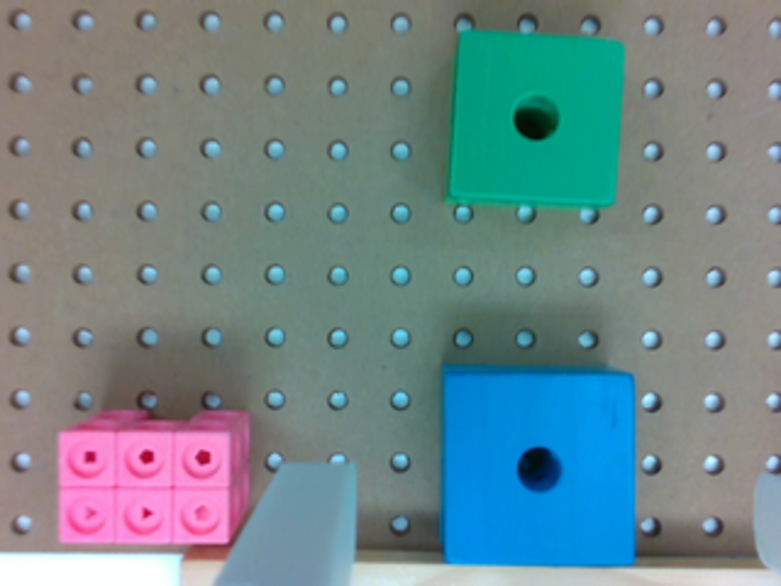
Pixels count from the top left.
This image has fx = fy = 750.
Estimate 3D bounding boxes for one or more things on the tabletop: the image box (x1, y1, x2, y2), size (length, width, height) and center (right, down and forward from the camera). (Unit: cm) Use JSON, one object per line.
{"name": "green cube", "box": [447, 32, 625, 208], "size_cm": [6.0, 6.0, 3.1], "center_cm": [5.3, -6.3, 28.6]}
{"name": "blue cube", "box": [442, 366, 635, 566], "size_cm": [7.1, 6.9, 3.2], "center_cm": [5.3, 6.3, 28.7]}

